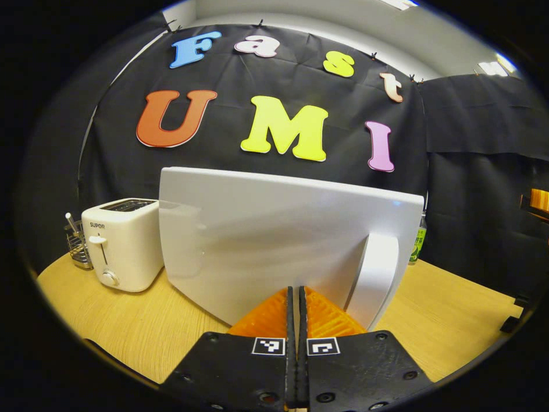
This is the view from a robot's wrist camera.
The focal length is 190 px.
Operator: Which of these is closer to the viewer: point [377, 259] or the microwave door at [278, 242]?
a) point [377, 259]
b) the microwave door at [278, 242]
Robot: a
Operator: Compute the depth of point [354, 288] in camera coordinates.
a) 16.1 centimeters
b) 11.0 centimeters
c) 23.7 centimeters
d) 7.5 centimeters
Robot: b
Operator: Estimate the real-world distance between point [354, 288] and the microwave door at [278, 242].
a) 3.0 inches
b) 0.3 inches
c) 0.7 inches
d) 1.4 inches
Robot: a
